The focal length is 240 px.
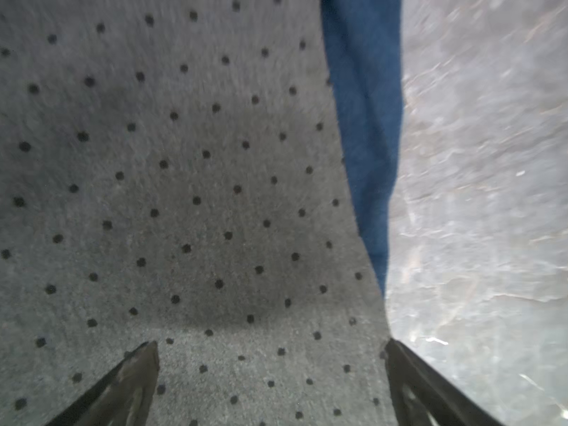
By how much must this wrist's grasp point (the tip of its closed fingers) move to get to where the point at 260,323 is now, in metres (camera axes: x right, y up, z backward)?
(-0.008, -0.008, -0.039)

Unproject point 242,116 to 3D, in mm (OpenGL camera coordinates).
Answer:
(-23, 50, -129)

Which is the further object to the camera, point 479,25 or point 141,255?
point 479,25

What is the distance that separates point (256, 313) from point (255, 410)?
0.168 feet

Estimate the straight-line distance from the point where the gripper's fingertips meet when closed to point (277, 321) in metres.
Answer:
0.04

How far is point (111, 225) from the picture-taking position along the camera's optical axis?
117 mm

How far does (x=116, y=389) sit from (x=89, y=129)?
112 mm

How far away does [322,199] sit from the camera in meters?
0.14

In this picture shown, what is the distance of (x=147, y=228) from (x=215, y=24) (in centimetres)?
10.7

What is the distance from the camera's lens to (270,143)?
133 millimetres

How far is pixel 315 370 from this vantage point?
0.453ft

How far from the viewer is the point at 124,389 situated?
0.231ft

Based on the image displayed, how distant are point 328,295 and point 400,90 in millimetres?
122

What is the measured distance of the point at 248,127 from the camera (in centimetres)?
13.0

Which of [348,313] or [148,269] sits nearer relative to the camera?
[148,269]

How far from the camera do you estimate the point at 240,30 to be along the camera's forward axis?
4.99 inches

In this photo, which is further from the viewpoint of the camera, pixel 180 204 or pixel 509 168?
pixel 509 168

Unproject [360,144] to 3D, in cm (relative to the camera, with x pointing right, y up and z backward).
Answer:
(4.5, 3.8, -14.4)

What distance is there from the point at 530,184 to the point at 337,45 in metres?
0.16

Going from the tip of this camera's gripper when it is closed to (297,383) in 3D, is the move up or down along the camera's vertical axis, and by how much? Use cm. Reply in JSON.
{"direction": "down", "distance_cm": 4.1}

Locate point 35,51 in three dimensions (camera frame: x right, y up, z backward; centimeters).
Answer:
(-12.0, 7.3, -10.8)

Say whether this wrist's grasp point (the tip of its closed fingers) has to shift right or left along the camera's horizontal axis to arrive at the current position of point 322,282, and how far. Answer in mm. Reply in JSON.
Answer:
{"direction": "right", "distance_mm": 28}

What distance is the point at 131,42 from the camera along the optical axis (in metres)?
0.12

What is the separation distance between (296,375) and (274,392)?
16 millimetres

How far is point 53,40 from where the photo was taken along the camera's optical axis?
0.363ft
